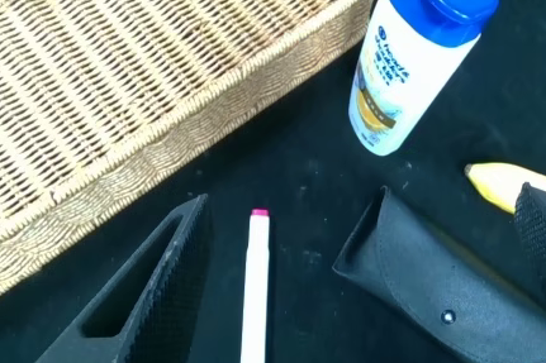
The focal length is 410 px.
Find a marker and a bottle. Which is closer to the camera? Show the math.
Marker: at (256, 277), depth ≈ 28.9 cm
Bottle: at (425, 24), depth ≈ 18.1 cm
Comparison: 18.1 < 28.9
Closer to the camera: bottle
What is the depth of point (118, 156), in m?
0.237
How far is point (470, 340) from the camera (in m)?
0.274
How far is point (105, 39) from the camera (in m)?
0.312
